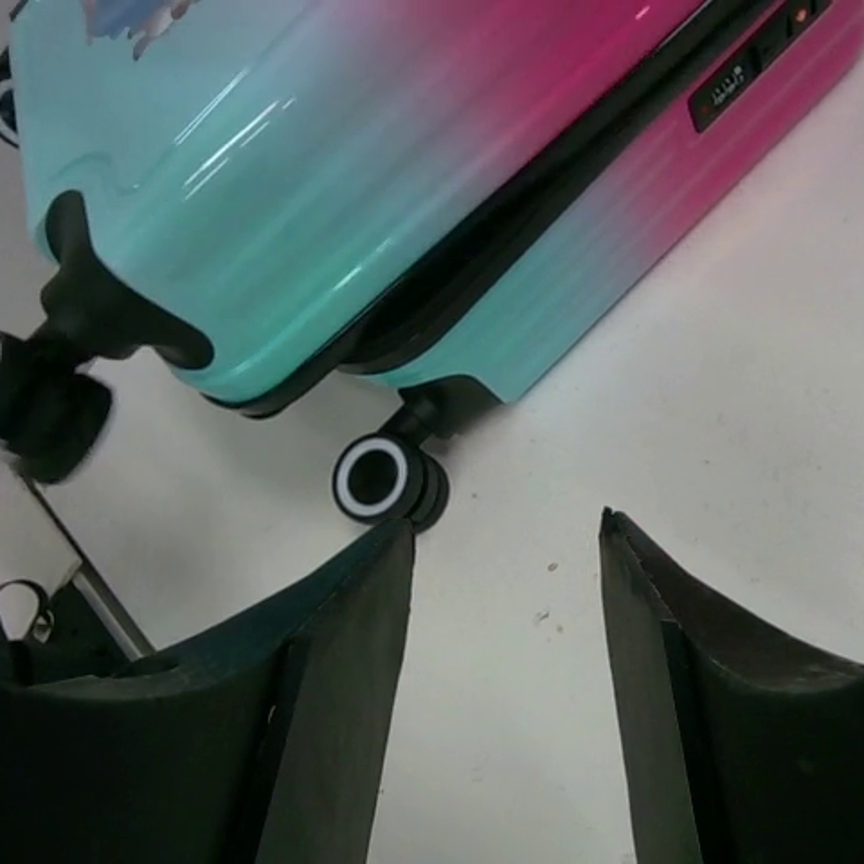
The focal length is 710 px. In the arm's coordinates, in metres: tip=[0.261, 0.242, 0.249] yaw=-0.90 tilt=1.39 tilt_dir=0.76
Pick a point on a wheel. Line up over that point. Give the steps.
Wheel: at (386, 477)
Where the gripper would land: (729, 687)
Offset right in the image ≈ -0.164 m
Offset up in the image ≈ 0.117 m
Image right, in the arm's axes = (cos(yaw), sin(yaw)) = (cos(-0.90), sin(-0.90)) = (0.622, -0.783)
Image up, in the arm's axes = (-sin(yaw), cos(yaw)) = (0.783, 0.622)
Move = offset right · image right + offset up · image up = -0.164 · (0.622, -0.783) + 0.117 · (0.783, 0.622) = (-0.010, 0.201) m
Goal = tip + move = (0.261, 0.242) + (-0.010, 0.201) = (0.251, 0.443) m
Length of the move = √((-0.010)² + 0.201²) = 0.201 m
Lined up before moving (within 0.02 m)? 0.201 ≥ 0.02, so no
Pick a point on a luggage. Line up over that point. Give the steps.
Luggage: at (402, 193)
Where the gripper would land: (729, 687)
Offset right in the image ≈ -0.074 m
Offset up in the image ≈ 0.177 m
Image right, in the arm's axes = (cos(yaw), sin(yaw)) = (cos(-0.90), sin(-0.90)) = (0.622, -0.783)
Image up, in the arm's axes = (-sin(yaw), cos(yaw)) = (0.783, 0.622)
Move = offset right · image right + offset up · image up = -0.074 · (0.622, -0.783) + 0.177 · (0.783, 0.622) = (0.093, 0.168) m
Goal = tip + move = (0.261, 0.242) + (0.093, 0.168) = (0.354, 0.410) m
Length of the move = √(0.093² + 0.168²) = 0.192 m
Lined up before moving (within 0.02 m)? 0.192 ≥ 0.02, so no
